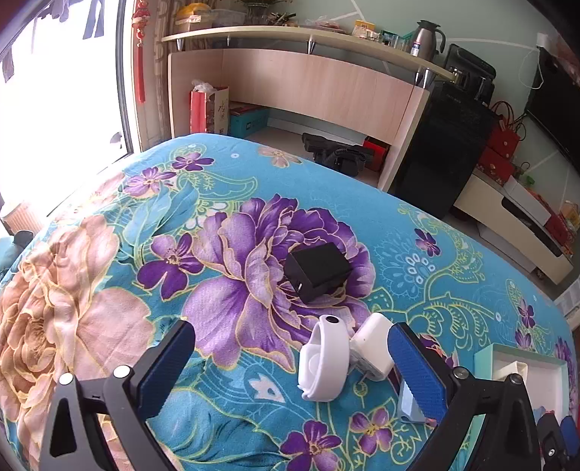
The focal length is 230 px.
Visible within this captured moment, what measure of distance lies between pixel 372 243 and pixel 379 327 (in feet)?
0.387

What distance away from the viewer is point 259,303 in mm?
188

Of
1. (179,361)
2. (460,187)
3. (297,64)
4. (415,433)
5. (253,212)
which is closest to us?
(179,361)

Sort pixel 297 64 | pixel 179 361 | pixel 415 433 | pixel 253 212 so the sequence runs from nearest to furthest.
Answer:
pixel 179 361 < pixel 415 433 < pixel 253 212 < pixel 297 64

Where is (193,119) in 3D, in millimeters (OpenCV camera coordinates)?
(-540, -665, 1112)

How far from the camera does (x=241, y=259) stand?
218 millimetres

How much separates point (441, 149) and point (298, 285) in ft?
3.665

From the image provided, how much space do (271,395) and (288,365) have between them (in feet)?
0.090

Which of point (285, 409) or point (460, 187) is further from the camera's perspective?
point (460, 187)

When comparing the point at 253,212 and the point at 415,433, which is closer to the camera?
the point at 415,433

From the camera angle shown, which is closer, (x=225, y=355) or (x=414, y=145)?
(x=225, y=355)

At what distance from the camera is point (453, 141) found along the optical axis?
0.844m

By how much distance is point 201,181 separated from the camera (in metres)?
0.295

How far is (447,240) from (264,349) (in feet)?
0.958

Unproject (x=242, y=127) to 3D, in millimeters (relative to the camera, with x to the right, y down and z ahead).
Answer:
(-296, -677, 1319)

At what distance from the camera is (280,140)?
1422mm

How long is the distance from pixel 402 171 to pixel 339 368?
48.92 inches

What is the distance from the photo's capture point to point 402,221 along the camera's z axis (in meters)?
0.296

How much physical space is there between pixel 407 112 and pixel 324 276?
111.9 centimetres

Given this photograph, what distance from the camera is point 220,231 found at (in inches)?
9.36

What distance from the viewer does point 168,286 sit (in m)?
0.183

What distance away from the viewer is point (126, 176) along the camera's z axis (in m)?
0.279

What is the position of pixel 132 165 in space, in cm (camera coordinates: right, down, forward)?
(-25.6, -12.1, 30.4)
